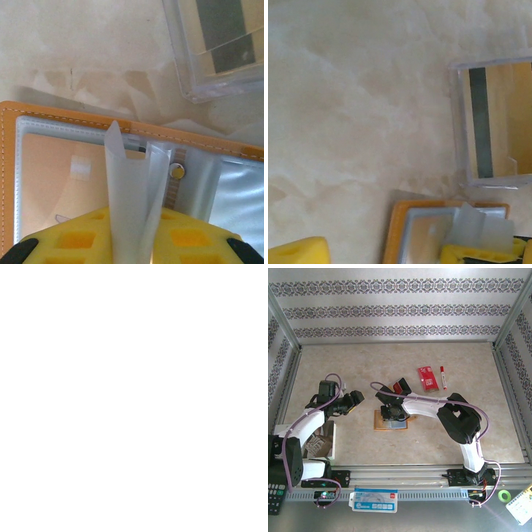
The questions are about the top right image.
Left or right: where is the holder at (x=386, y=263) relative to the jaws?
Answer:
left
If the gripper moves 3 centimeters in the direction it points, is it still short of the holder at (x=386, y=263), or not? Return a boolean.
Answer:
true
